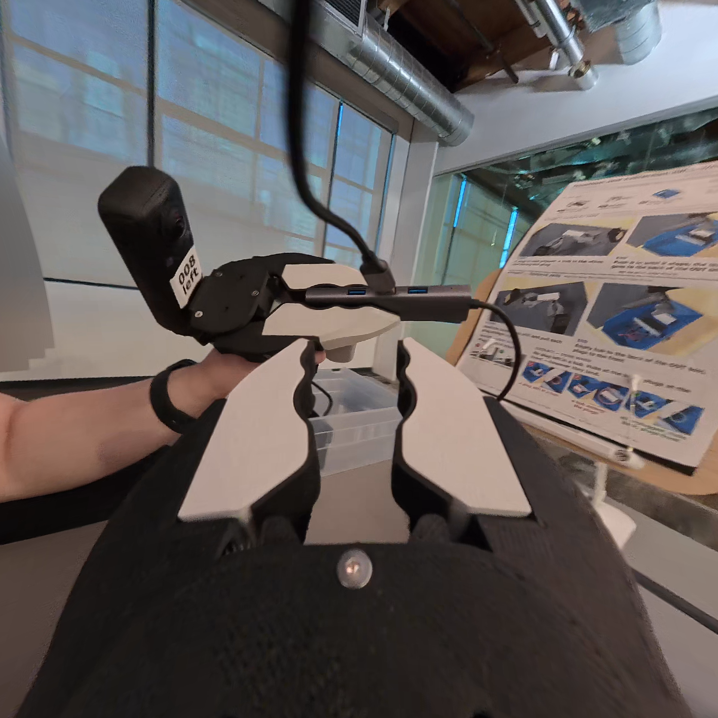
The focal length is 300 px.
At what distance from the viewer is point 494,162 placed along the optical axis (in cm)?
289.2

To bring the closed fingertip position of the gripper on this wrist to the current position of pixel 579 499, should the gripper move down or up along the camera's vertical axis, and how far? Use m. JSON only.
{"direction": "down", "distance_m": 0.037}

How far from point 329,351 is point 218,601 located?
0.188m

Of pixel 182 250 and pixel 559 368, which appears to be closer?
pixel 182 250

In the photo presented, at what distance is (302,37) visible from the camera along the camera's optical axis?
7.2 centimetres

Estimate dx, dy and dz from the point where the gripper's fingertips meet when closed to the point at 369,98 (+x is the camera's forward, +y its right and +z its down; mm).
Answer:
(2875, 108, -2601)

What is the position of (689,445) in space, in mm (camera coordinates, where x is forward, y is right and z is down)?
(289, 318, 84)

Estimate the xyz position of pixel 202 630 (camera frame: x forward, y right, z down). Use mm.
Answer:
(44, -23, 39)

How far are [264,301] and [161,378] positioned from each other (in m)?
0.129

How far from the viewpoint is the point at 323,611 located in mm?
45

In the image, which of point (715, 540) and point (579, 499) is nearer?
point (579, 499)

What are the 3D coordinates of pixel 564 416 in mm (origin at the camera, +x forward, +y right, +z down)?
(366, 250, 70)

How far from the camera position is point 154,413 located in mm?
265

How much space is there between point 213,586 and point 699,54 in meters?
3.310

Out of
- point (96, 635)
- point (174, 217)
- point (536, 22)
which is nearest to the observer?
point (96, 635)

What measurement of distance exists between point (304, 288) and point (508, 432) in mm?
174

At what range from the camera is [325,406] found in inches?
24.22

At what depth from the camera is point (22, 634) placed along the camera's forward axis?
0.209m

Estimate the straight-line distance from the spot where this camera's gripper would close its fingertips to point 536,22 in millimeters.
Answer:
3139

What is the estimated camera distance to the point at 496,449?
0.076m

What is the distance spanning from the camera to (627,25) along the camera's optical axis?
1.824 metres

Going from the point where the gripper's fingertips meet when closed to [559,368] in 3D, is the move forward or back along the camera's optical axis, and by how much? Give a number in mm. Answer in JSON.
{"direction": "forward", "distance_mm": 249}

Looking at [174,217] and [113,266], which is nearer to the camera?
[174,217]

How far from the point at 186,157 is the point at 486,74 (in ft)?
9.322

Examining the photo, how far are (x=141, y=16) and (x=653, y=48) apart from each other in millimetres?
3386

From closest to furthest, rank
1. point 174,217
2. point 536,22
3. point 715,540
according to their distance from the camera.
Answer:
point 174,217 < point 715,540 < point 536,22

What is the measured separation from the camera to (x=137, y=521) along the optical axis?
6.1 cm
